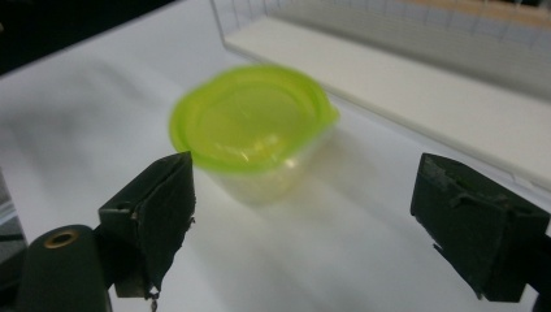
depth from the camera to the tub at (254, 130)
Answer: 0.183 metres.
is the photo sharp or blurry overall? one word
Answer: blurry
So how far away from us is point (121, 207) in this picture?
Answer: 0.064 metres.
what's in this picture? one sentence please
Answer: a clear plastic container with a bright green lid sits on a white surface between two dark gripper fingers, with a white wire rack or basket behind it.
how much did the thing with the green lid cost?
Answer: can't tell from a photo
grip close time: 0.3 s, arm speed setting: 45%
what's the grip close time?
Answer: 0.3 s
